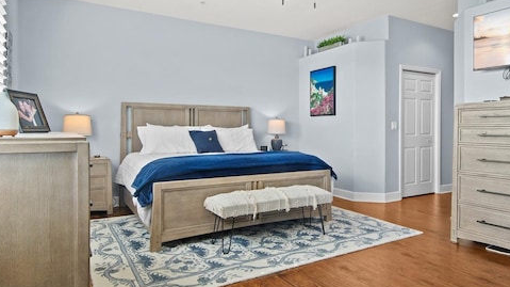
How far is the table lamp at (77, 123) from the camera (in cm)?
437.1
